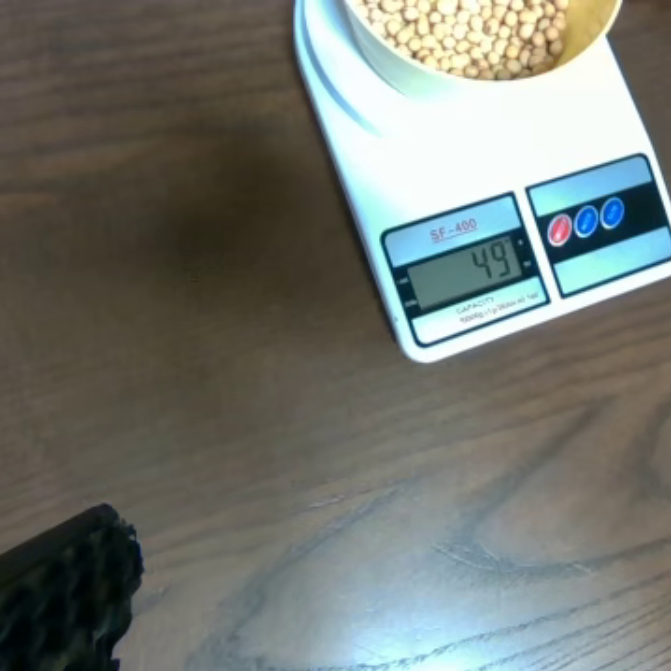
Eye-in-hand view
[request] The gripper needs to line up with the scale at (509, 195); what side-to-side move does that take in m?
[reply] 0.043 m right.
[request] To aim at the yellow bowl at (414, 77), must I shift up or down in what my camera sees?
[reply] Up.
[request] Give the vertical distance between the gripper's pointing direction and the scale in the hand-mounted camera view. Report lengths in m.
[reply] 0.007 m up.
[request] Along the viewing direction, how far away is the yellow bowl in m?
[reply] 0.233 m.
[request] Report the distance the scale lies ahead of the fingertips along the gripper's heading. Report lengths in m.
[reply] 0.212 m.
